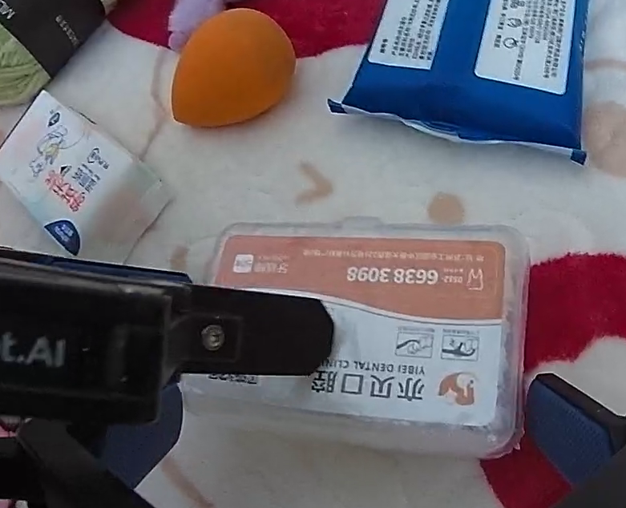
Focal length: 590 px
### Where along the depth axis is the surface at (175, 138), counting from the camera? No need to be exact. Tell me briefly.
Seen from the camera, the surface at (175, 138) lies at a depth of 9 in.

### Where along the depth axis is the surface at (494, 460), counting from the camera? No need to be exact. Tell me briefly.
Seen from the camera, the surface at (494, 460) lies at a depth of 6 in.

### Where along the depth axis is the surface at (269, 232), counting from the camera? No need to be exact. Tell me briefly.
Seen from the camera, the surface at (269, 232) lies at a depth of 7 in.

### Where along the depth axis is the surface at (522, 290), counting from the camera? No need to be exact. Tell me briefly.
Seen from the camera, the surface at (522, 290) lies at a depth of 6 in.

